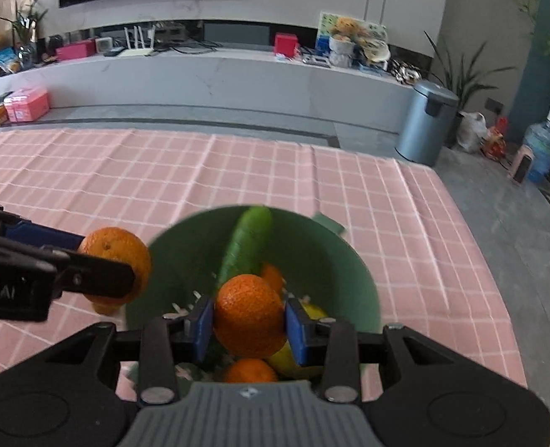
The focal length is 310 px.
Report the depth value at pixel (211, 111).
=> Approximately 1.67 meters.
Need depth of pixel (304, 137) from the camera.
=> About 1.54 meters.
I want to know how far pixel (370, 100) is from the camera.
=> Depth: 1.61 meters.
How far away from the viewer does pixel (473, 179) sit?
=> It's about 1.48 meters away.
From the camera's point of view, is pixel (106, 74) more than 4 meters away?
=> No
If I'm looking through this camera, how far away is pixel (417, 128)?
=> The depth is 1.39 meters.
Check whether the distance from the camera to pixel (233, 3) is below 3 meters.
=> Yes
